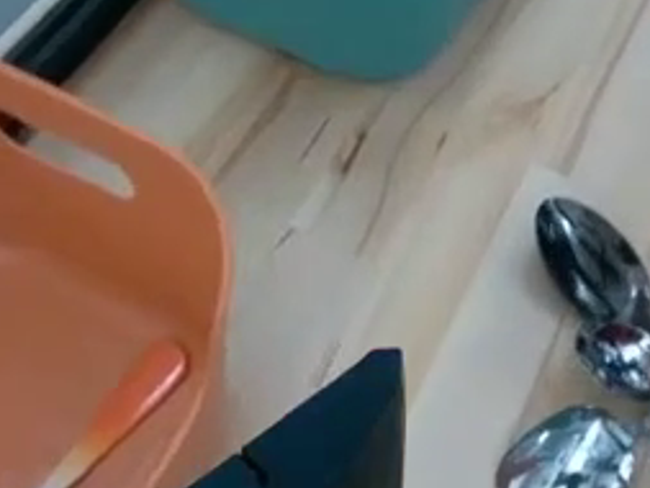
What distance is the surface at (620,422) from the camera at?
33.2 centimeters

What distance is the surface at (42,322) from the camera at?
36.8 centimeters

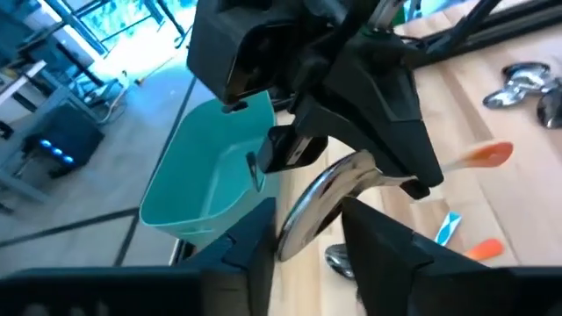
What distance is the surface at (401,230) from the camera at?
7.6 centimeters

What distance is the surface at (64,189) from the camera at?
266.5 centimeters

